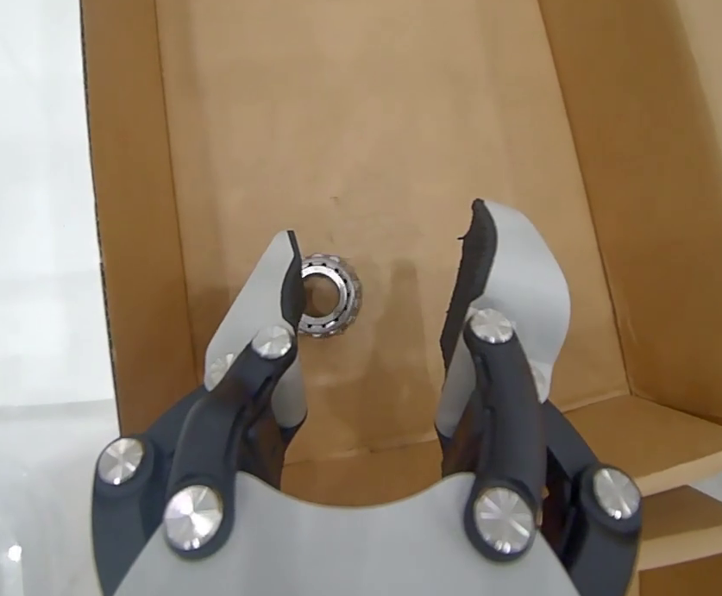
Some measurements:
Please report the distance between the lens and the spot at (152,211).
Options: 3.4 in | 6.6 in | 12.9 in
6.6 in
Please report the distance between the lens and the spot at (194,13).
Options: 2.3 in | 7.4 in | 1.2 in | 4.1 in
7.4 in
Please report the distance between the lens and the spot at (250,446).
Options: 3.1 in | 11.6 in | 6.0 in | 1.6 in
3.1 in
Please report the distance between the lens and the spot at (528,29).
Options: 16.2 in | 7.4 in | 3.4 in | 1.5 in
7.4 in
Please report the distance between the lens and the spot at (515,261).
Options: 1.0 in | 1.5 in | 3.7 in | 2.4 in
3.7 in
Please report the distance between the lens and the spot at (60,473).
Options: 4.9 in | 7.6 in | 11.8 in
7.6 in
